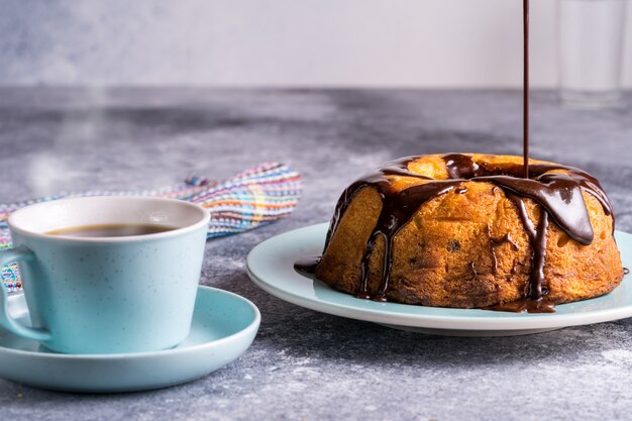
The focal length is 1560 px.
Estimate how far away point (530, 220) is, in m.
0.900
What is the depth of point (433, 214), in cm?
90.6
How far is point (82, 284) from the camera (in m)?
0.808
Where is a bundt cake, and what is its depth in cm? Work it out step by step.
Position in the image: (472, 235)
Edges: (327, 235), (612, 235)
Size in pixels = 612 - 327 = 285 px
Actual size ≈ 16.5 cm
Distance from the camera = focal length × actual size / size in pixels = 1560 × 16.5 / 285 = 90.3 cm
